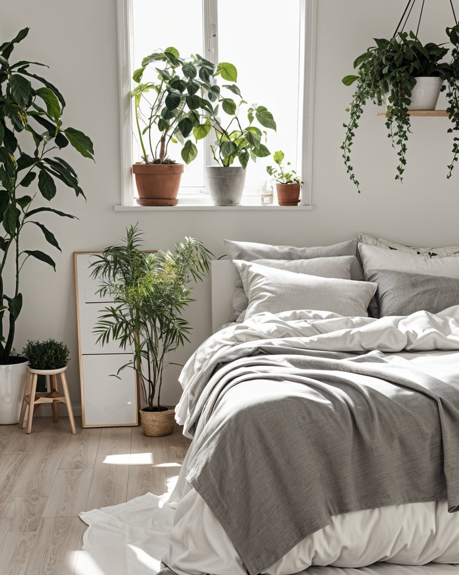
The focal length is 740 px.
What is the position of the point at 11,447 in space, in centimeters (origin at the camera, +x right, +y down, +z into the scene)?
(-108, 79, 358)

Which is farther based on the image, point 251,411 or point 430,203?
point 430,203

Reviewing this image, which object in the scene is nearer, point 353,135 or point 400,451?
point 400,451

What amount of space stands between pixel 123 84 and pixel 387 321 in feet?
6.52

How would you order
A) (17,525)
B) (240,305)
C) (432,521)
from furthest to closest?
(240,305) > (17,525) > (432,521)

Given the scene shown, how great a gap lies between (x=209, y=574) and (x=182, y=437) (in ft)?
5.37

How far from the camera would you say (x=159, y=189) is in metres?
4.12

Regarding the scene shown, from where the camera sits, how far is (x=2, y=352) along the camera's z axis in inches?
154

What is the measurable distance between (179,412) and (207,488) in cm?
108

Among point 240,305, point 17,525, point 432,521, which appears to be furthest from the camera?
point 240,305

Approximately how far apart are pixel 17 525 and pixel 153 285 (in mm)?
1419

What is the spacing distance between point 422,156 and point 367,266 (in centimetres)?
83

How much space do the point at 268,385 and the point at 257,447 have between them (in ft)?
0.90

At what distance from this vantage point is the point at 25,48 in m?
4.00

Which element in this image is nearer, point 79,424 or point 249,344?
point 249,344

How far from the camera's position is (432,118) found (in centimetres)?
438

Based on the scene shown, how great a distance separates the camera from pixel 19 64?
3.64 m

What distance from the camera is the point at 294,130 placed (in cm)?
444

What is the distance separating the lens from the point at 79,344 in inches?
158

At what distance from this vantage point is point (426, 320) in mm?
3295

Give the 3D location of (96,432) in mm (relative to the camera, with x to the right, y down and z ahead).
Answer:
(-715, 780, 3893)

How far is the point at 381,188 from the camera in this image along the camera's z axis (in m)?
4.40

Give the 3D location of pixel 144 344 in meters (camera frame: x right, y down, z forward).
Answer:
(-0.47, 0.32, 4.08)
